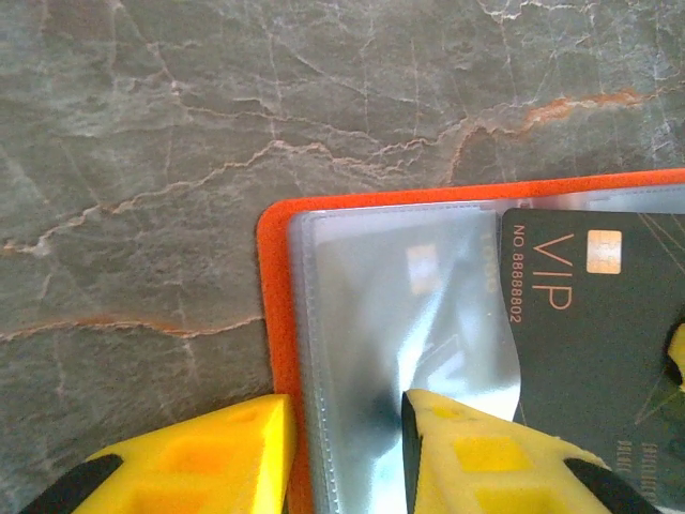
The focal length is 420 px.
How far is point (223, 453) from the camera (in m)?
0.068
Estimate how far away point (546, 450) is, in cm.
6.4
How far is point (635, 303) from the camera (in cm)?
10.8
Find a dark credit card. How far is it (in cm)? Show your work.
Pixel: (593, 281)
Edges: (520, 359), (669, 359)
Size in pixels = 669 − 520 = 149 px
Physical size ≈ 3.8 cm
Depth = focal length × physical size ÷ size in pixels = 420 × 3.8 ÷ 149 = 10.7 cm
